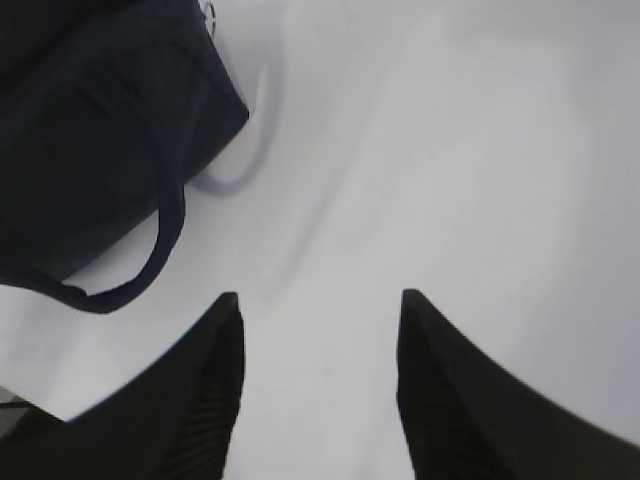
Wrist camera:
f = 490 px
Is the lunch bag at (x=90, y=130) left or right of the gripper, and by how much in centimetres? Roughly is fine.
left 12

Determine if the end effector, advanced 40 cm along its pointing direction, would still be short of the lunch bag at (x=90, y=130).
No.

